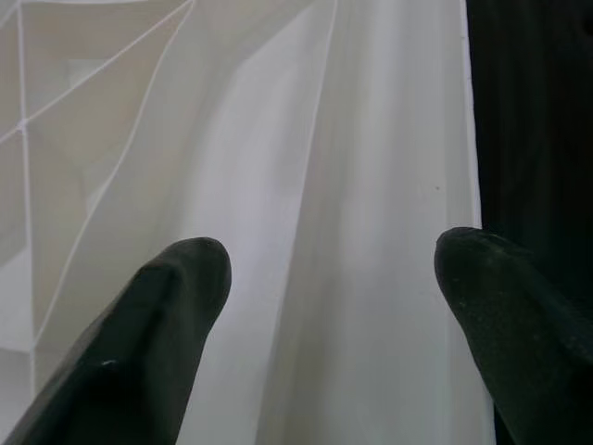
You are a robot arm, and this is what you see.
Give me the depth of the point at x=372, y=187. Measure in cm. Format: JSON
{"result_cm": 17.0}
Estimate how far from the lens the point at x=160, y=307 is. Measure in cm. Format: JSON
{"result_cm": 6.3}
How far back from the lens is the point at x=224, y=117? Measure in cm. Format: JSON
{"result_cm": 19.2}
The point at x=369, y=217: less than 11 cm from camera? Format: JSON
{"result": false}
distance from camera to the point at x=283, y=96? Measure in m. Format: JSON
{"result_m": 0.202}
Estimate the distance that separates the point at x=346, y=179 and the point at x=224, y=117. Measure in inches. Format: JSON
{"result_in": 2.7}
